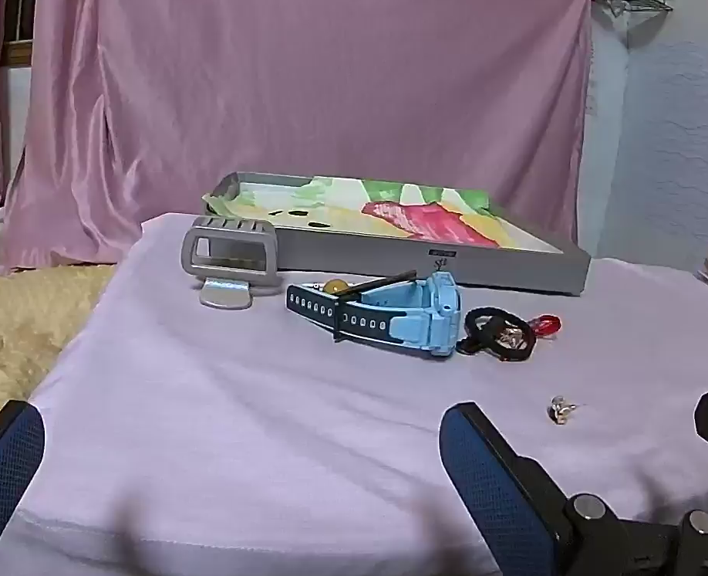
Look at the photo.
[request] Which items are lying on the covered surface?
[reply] A shallow tray, a grey plastic frame, a blue watch, a black band and small trinkets
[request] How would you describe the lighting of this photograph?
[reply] The scene is evenly lit, with only soft, faint shadows.
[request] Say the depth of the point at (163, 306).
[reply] Roughly 26.9 cm.
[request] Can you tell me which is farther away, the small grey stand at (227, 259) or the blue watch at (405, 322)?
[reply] I'd go with the small grey stand.
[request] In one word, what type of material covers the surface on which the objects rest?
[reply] Fabric
